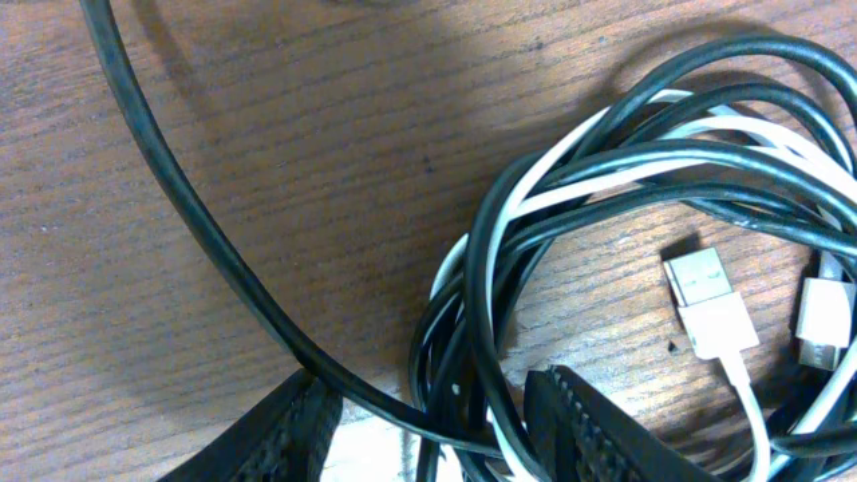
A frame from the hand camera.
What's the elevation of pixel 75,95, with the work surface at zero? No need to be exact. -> about 0 millimeters
